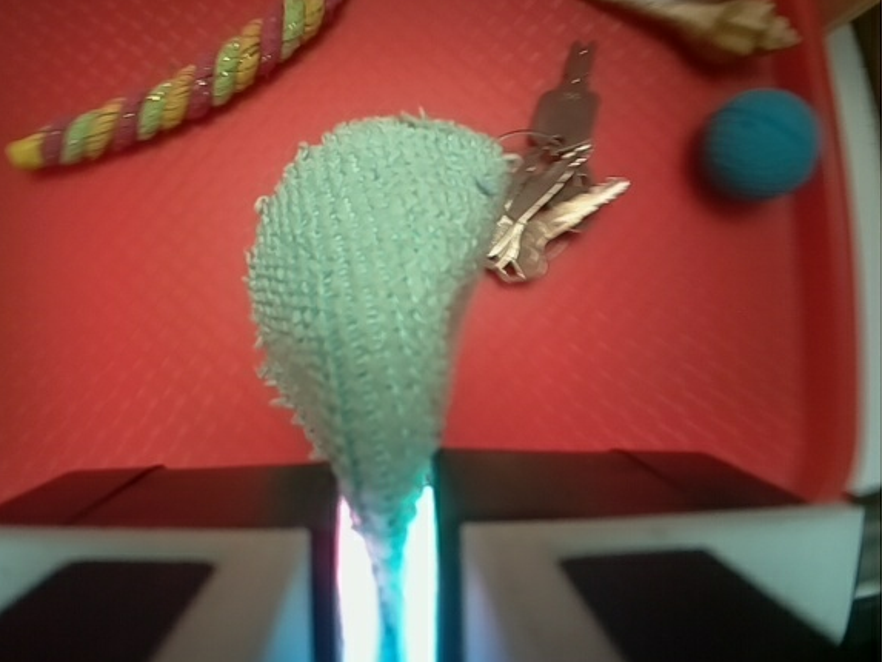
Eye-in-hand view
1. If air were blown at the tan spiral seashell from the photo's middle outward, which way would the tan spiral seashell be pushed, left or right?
Right
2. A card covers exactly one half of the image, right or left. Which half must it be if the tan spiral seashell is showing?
Left
